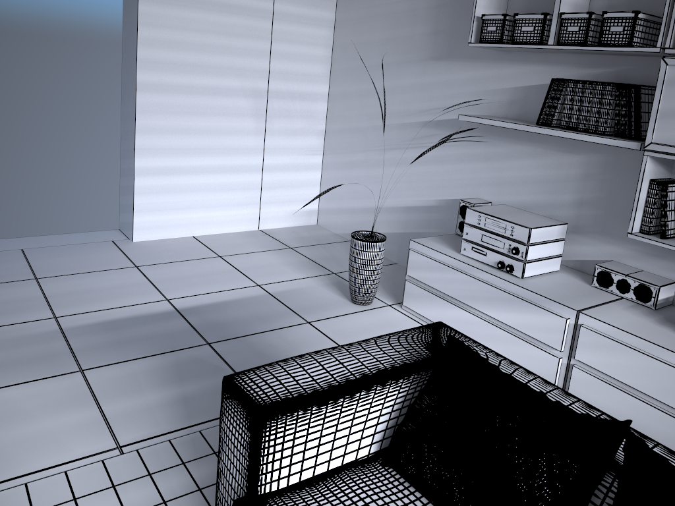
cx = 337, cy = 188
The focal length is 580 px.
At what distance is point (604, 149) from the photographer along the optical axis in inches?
121

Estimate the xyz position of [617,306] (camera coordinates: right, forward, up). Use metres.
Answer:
(1.32, 2.75, -0.56)

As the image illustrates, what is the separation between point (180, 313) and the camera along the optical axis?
3.26m

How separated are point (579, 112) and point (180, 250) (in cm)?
288

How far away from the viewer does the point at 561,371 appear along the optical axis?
2.72 meters

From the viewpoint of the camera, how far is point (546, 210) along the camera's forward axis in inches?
133

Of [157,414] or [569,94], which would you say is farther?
[569,94]

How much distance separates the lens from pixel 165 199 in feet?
14.6

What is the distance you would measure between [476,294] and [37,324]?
89.8 inches

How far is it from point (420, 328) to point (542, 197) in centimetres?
167

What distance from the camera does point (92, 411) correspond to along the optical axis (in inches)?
91.2

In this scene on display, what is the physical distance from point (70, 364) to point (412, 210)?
8.25 ft

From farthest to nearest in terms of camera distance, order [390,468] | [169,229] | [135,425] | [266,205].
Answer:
1. [266,205]
2. [169,229]
3. [135,425]
4. [390,468]

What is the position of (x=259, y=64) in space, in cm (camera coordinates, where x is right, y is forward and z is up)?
(-63, 467, 100)

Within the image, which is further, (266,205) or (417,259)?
(266,205)

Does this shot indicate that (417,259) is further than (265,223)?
No

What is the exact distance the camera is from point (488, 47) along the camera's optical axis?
3333 mm

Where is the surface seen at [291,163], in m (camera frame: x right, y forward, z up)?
(-0.40, 5.05, 0.21)

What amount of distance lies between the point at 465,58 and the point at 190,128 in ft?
6.90

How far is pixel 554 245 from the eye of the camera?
3.08m

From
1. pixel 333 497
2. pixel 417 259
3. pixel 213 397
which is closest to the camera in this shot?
pixel 333 497

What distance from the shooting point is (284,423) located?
153 cm

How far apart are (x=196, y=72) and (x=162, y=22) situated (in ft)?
1.40
